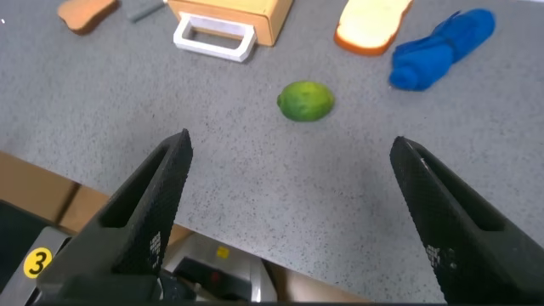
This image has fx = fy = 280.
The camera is 17in above the counter.
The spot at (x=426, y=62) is 2in above the counter.
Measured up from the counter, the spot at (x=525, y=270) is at 14in.
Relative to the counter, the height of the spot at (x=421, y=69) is 2in.
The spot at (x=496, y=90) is 0in above the counter.
